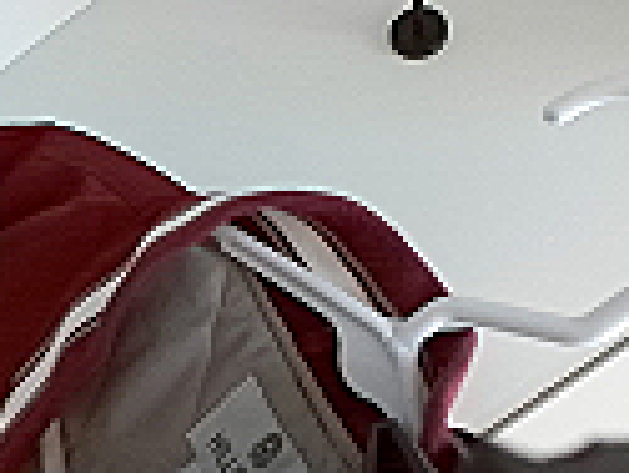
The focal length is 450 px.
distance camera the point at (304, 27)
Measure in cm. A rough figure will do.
36 cm
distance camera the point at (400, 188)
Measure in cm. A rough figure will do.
32 cm
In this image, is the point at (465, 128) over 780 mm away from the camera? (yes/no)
No
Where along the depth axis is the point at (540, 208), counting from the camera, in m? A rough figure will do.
0.30 m
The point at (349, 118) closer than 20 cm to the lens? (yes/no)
No
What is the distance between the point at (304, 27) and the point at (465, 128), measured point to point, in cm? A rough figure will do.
15 cm
